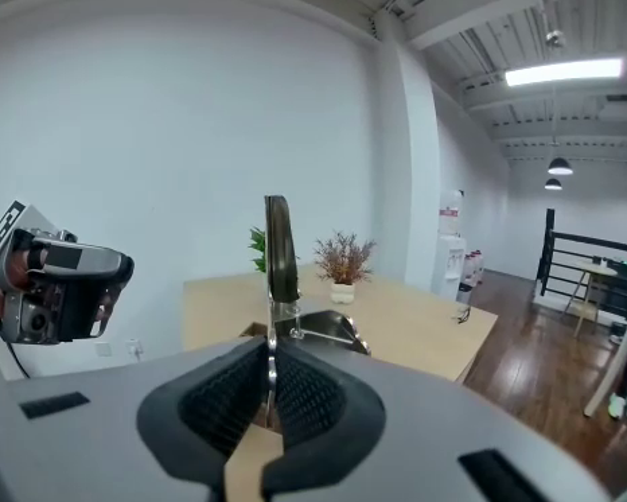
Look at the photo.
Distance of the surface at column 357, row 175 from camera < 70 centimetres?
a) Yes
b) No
b)
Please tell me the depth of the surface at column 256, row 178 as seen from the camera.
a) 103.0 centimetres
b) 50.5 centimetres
a)
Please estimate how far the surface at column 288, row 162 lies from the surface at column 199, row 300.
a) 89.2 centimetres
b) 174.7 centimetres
a)
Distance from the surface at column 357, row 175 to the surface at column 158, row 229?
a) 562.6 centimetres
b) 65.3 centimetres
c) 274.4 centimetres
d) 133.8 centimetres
d)
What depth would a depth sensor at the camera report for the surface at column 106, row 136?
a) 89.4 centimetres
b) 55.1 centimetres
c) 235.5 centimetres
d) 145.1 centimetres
b)
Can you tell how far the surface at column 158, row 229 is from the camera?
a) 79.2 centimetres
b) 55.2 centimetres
a)
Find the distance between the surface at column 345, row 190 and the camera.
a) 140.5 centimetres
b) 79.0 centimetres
a)
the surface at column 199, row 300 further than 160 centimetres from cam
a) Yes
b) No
b)
